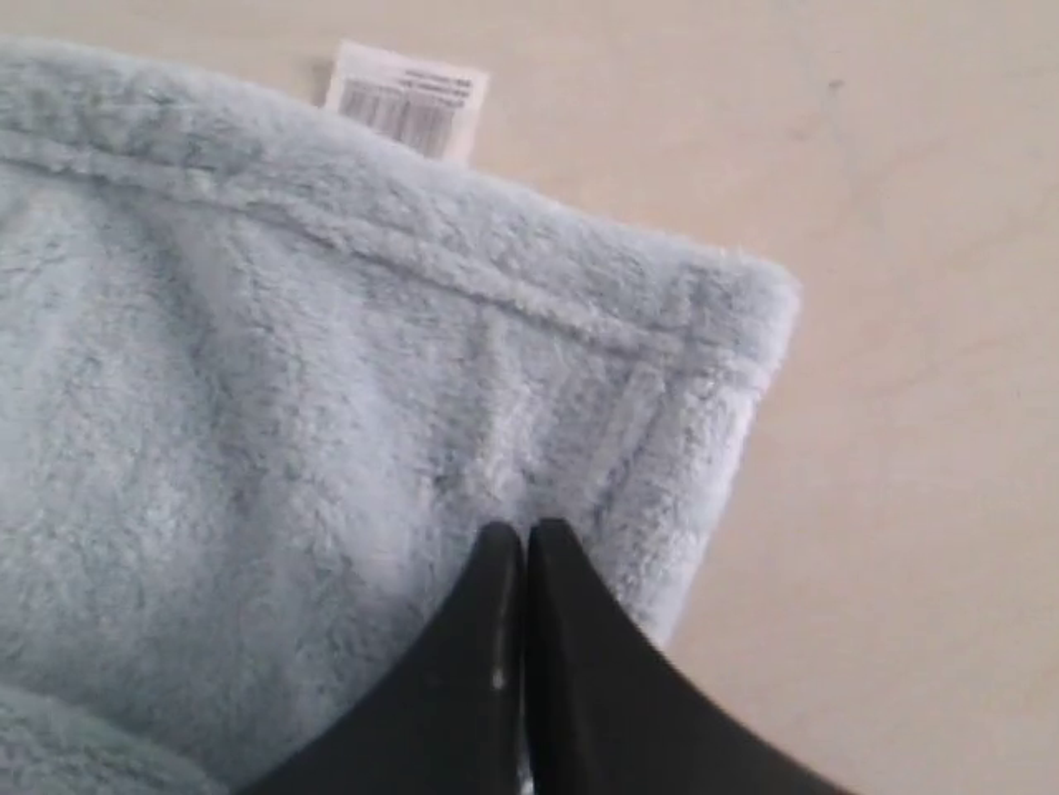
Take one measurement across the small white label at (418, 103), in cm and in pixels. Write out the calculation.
Real size: about 3.0 cm
Edges: (330, 82), (478, 118)
Apparent size = sqrt((478 - 330)^2 + (118 - 82)^2) = 152 px
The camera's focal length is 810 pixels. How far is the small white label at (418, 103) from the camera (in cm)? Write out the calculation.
Distance from the camera = focal length * real size / apparent size = 810 * 3.0 / 152 = 16.0 cm
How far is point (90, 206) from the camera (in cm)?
15.3
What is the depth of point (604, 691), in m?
0.075
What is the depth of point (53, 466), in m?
0.141
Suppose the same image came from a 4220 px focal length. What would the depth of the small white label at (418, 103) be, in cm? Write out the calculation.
Distance from the camera = focal length * real size / apparent size = 4220 * 3.0 / 152 = 83.3 cm
